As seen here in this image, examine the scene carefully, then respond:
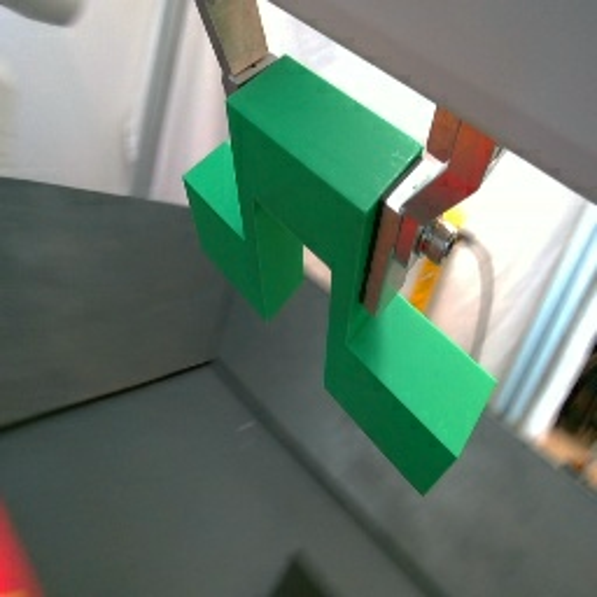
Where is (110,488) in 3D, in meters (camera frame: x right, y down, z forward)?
(-0.187, 0.146, 0.375)

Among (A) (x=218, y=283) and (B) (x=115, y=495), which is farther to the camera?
(A) (x=218, y=283)

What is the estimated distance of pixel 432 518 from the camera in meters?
0.476

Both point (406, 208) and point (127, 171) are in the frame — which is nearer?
point (406, 208)

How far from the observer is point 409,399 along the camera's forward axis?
0.420 ft

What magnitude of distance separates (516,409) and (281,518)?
38.8 cm

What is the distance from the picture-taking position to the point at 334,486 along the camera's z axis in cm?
51.5

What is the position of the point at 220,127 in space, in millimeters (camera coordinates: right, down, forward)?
(-176, -322, 899)

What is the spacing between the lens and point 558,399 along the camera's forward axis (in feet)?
1.782

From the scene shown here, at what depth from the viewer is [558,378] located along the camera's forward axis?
21.15 inches

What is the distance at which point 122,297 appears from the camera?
1.630 feet

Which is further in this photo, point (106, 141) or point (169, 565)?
point (106, 141)

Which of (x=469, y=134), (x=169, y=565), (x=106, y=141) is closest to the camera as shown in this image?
(x=469, y=134)

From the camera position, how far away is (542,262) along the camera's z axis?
55.0 cm

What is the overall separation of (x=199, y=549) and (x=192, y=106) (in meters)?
0.818

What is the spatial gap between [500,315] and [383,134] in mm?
568

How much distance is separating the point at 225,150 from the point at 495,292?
1.766 ft

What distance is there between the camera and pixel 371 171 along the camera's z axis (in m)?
0.103

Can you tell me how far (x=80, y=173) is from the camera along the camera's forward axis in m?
0.947

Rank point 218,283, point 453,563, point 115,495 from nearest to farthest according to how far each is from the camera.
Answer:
point 115,495, point 453,563, point 218,283

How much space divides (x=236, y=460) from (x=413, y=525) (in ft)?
0.792

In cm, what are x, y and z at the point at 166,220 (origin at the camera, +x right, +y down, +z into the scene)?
(-19.8, -9.6, 57.7)

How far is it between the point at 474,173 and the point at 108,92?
1.059 metres
